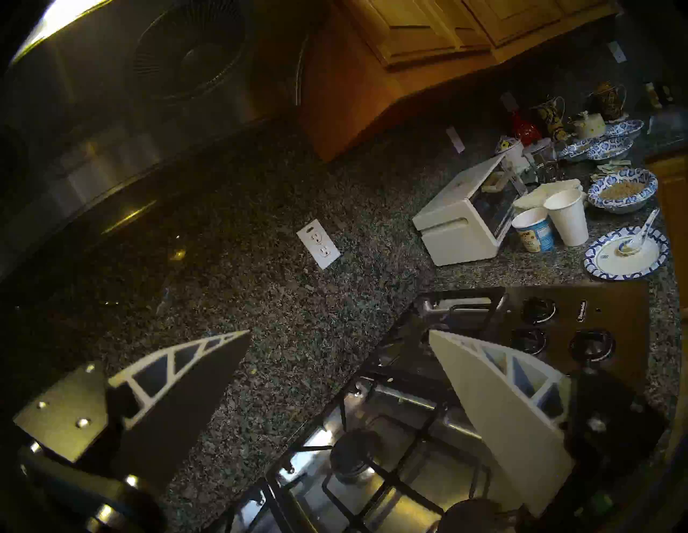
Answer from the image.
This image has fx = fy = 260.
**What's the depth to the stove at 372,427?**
439 mm

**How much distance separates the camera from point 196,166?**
516 mm

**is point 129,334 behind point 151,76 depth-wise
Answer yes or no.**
yes

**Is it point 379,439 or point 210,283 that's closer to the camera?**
point 379,439

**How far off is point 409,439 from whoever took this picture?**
376 mm

